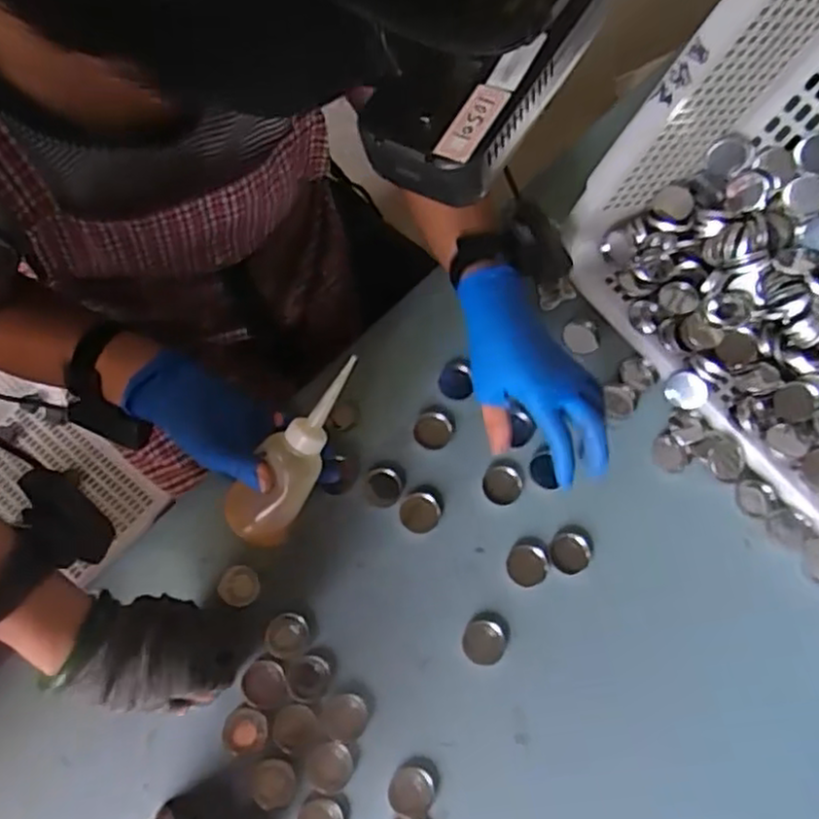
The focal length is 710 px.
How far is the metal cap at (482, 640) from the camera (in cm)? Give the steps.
Edge pixels: (485, 615), (485, 665)
Real size ≈ 4.1 cm
Size in the image = 665 - 615 = 50 px
Depth = focal length · real size / size in the image = 710 · 4.1 / 50 = 58.2 cm
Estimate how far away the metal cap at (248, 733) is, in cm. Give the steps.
Edge pixels: (244, 705), (244, 754)
Real size ≈ 3.7 cm
Size in the image = 754 - 705 = 49 px
Depth = focal length · real size / size in the image = 710 · 3.7 / 49 = 53.6 cm
